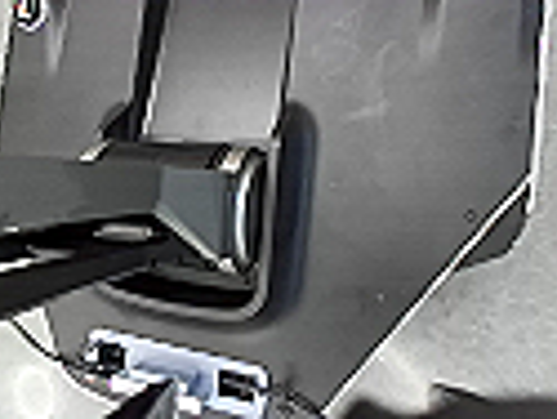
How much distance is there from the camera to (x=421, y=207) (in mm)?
377

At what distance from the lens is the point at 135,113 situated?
0.482m

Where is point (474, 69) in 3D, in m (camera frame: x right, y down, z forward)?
(0.177, -0.128, 0.378)

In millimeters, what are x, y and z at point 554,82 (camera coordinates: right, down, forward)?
(389, -180, 598)

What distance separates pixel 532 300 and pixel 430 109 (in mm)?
408

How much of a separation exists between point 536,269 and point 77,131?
673mm

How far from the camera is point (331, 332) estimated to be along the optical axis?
0.381 m

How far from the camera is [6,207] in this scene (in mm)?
156

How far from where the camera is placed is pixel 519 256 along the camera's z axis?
2.052ft

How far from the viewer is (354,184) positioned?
0.390 metres

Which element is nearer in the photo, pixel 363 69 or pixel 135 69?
pixel 363 69

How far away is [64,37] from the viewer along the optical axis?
20.03 inches

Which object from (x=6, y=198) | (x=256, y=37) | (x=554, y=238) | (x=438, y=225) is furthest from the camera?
(x=554, y=238)

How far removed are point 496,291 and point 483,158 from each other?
0.349m

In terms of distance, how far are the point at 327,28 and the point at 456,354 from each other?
53.0cm

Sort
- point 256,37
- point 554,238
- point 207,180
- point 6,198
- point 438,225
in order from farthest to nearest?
point 554,238 > point 256,37 > point 438,225 > point 207,180 > point 6,198

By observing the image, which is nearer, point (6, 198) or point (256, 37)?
point (6, 198)

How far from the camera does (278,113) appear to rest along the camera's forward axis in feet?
1.412

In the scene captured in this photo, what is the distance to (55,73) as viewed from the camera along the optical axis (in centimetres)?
50.9

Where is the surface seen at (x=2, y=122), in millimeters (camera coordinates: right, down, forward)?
(-381, -121, 529)

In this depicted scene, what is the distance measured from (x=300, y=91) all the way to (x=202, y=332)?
0.884ft

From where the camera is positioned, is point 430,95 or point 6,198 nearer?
point 6,198

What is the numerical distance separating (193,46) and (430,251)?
0.366m
